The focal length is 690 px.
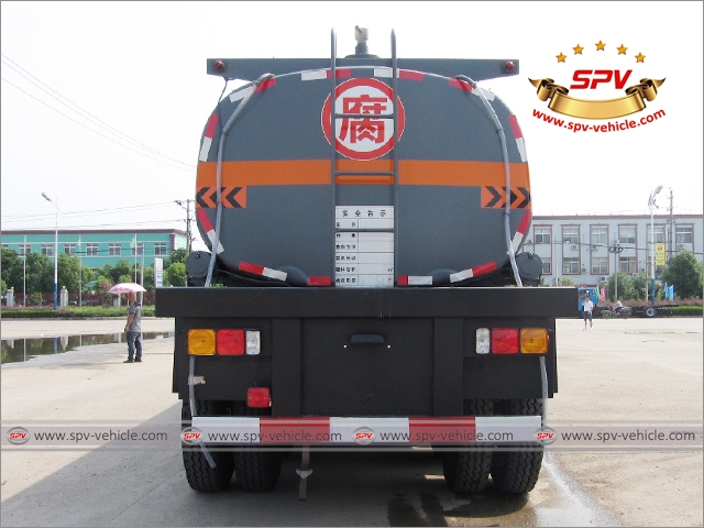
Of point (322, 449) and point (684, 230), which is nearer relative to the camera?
point (322, 449)

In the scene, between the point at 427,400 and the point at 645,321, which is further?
the point at 645,321

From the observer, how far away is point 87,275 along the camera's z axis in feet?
235

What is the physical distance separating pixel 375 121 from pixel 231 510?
278 centimetres

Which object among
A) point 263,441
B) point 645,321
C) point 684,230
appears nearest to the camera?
point 263,441

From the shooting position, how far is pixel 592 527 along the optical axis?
4.36 meters

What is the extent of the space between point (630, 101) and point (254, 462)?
6.30m

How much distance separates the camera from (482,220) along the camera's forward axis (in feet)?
15.1

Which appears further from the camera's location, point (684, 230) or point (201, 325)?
point (684, 230)

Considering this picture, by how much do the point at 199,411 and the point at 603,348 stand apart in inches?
648

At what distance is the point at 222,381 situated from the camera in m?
4.16

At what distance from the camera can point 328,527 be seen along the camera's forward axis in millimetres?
4348

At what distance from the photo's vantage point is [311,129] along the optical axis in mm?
4598

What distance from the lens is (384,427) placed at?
397 cm

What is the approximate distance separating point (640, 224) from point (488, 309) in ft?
194

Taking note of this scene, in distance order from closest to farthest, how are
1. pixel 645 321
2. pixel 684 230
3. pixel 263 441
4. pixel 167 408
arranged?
pixel 263 441 → pixel 167 408 → pixel 645 321 → pixel 684 230

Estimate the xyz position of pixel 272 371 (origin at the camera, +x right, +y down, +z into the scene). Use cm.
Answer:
(-48, 64, 412)

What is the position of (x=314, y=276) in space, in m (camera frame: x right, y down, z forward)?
(-0.25, 0.08, 4.52)

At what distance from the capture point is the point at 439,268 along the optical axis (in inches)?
179

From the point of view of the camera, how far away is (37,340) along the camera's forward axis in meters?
22.6

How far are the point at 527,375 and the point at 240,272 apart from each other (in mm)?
1990

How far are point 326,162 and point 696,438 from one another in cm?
503

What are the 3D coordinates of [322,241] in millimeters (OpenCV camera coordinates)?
(-192, -149, 4527)
